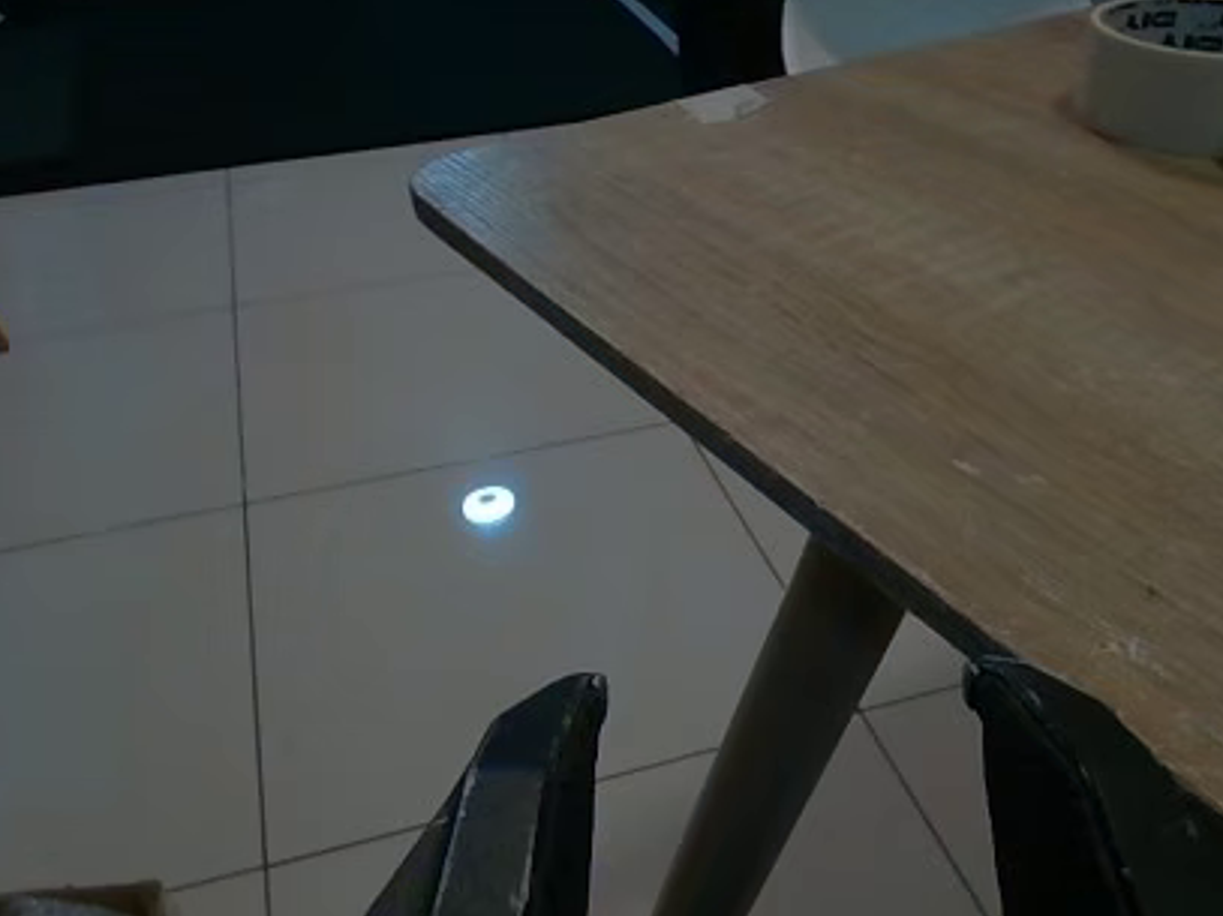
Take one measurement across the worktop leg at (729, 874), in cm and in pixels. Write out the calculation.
True span ≈ 4.2 cm
Endpoints: (678, 853), (760, 888)
Span in pixels = sqrt((760 - 678)^2 + (888 - 853)^2) = 89 px
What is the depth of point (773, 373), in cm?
29.4
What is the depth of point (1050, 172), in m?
0.402
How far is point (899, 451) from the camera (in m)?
0.266
